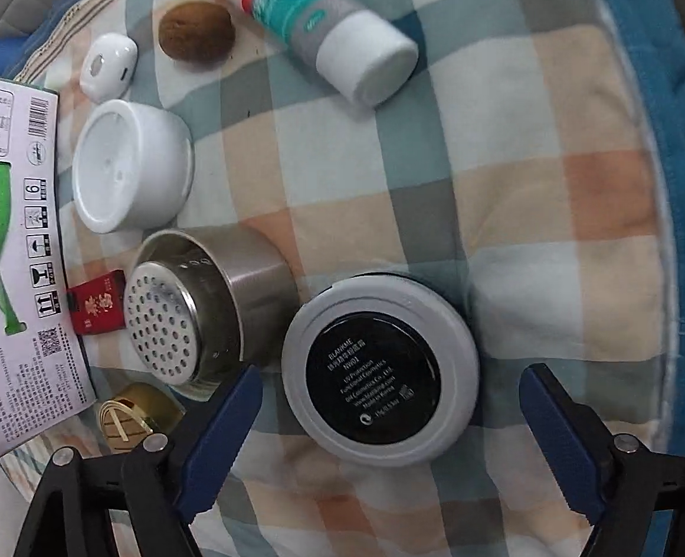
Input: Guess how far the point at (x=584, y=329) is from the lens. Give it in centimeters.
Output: I'd say 10.7 cm.
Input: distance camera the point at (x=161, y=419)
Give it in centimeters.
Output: Roughly 17.8 cm.
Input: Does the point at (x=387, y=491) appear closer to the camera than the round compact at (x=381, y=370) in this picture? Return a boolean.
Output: false
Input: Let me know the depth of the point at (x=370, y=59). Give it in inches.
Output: I'd estimate 4.4 in.
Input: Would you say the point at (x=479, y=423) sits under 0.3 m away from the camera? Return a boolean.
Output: true
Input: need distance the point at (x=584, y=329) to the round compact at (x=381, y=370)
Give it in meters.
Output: Roughly 0.074 m.
